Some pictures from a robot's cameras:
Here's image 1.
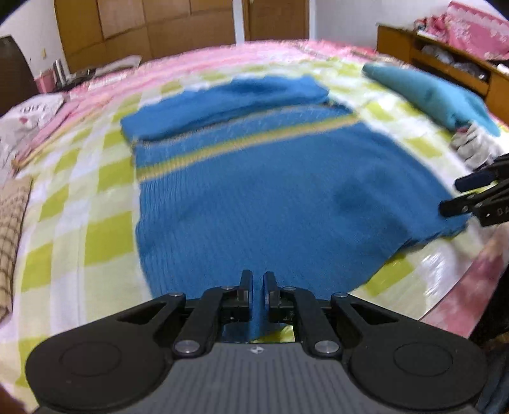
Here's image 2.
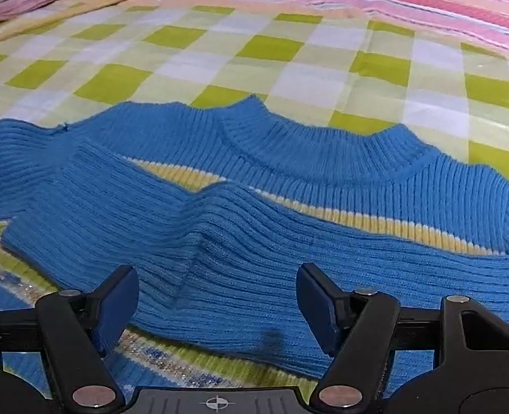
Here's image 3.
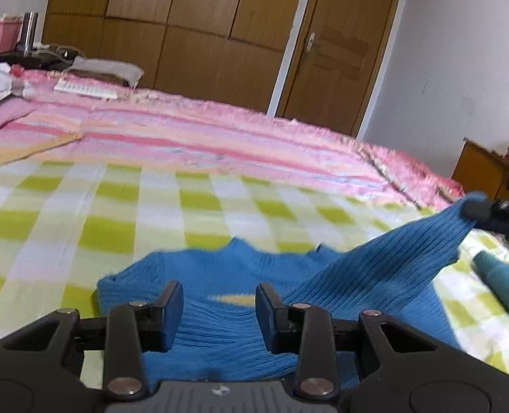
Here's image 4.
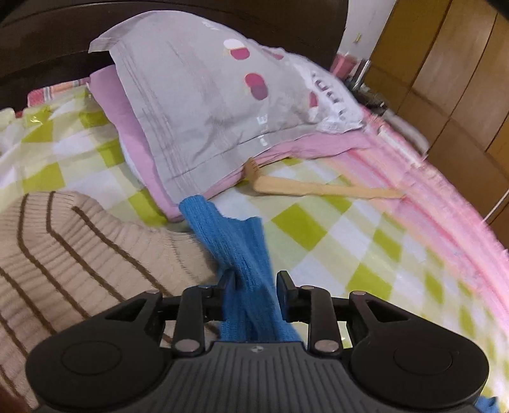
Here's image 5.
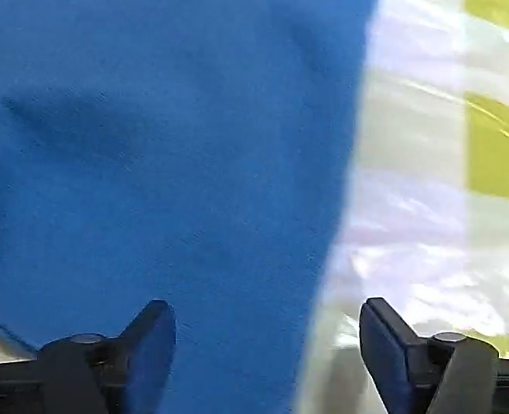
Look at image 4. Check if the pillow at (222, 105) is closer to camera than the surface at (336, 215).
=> yes
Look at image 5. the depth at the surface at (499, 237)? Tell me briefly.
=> Approximately 0.198 m.
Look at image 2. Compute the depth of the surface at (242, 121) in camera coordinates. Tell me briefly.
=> 0.299 m from the camera.
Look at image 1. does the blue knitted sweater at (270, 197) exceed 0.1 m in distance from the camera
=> yes
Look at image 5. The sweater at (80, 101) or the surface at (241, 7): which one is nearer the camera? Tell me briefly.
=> Should be the sweater at (80, 101).
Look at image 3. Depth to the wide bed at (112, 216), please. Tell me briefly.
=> The depth is 0.345 m.
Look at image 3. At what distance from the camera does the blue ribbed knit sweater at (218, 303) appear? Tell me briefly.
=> Approximately 0.247 m.
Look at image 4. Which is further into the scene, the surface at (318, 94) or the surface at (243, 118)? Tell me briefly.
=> The surface at (318, 94).
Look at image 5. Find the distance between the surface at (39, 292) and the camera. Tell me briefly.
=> 0.178 m, roughly.
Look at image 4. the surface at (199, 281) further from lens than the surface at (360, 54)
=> no
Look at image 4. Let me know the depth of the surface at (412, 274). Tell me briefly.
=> 0.283 m or so.
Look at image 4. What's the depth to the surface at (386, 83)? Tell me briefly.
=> It's roughly 1.552 m from the lens.
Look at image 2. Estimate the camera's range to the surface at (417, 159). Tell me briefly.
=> That's 0.267 m.
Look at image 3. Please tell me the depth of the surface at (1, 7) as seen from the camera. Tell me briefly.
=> 1.008 m, roughly.
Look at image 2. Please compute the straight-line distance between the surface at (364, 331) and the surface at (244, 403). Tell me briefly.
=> Around 0.030 m, point to point.
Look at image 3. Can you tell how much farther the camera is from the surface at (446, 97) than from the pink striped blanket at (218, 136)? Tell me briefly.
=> Roughly 1.419 m.
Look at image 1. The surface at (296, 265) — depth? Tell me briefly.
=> I'd say 0.174 m.
